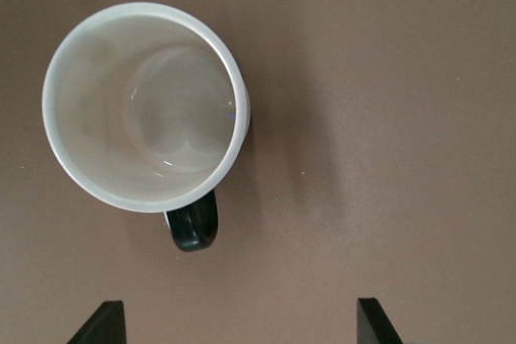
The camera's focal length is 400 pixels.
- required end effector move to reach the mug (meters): 0.07 to the left, 0.09 up and 0.11 forward
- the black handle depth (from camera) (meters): 0.21
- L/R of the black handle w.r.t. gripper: left
